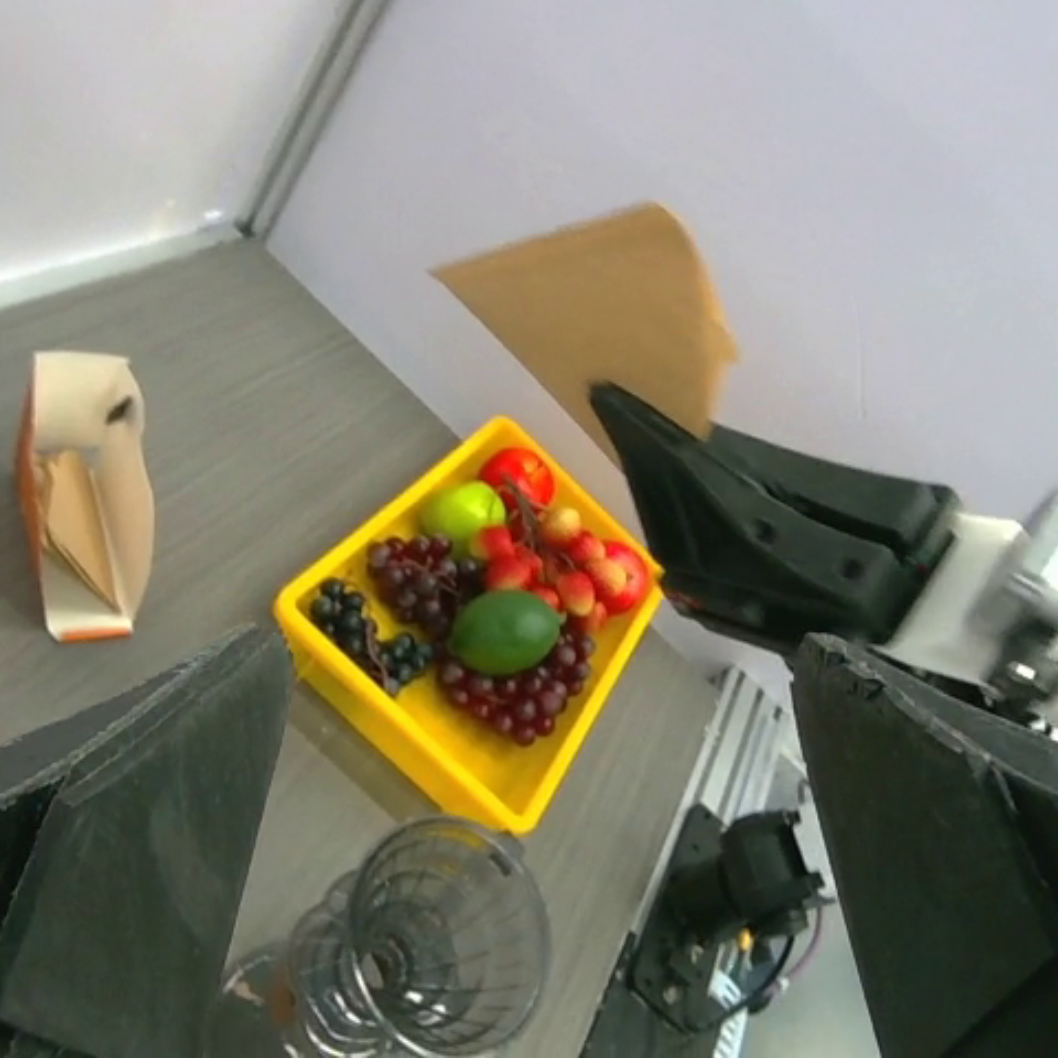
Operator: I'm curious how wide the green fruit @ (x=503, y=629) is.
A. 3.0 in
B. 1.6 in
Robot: A. 3.0 in
